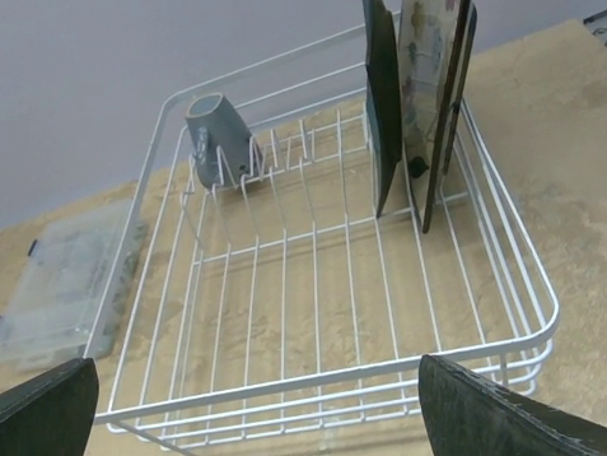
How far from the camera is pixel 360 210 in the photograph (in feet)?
1.829

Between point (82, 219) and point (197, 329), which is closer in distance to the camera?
point (197, 329)

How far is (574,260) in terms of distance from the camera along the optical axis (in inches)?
17.26

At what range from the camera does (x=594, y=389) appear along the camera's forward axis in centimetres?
36.9

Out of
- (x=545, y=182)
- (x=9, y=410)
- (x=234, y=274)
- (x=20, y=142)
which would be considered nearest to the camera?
(x=9, y=410)

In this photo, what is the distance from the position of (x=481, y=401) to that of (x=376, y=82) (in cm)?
32.9

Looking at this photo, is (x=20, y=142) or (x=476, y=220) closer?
(x=476, y=220)

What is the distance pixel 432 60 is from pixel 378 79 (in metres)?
0.095

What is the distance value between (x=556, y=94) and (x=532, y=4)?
0.473 feet

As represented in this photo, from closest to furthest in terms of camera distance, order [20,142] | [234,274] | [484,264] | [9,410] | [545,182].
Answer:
[9,410], [484,264], [545,182], [234,274], [20,142]

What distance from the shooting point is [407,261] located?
1.623 feet

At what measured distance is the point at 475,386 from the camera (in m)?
0.114

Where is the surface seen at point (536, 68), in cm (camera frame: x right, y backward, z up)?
(25.3, -62.2, 17.5)

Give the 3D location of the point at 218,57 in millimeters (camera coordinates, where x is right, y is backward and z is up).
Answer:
(-105, -669, 208)

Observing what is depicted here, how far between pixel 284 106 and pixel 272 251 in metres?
0.239

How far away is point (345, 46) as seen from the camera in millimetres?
666

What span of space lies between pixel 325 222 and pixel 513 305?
204 millimetres

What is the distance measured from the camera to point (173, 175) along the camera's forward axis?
27.60 inches

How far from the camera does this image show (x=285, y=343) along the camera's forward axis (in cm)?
47.9

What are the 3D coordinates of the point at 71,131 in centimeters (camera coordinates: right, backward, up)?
(-31.6, -72.9, 13.1)

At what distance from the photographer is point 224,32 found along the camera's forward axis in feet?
2.125

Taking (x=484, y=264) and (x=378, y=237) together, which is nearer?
(x=484, y=264)

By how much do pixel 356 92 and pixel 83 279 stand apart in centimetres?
39.9
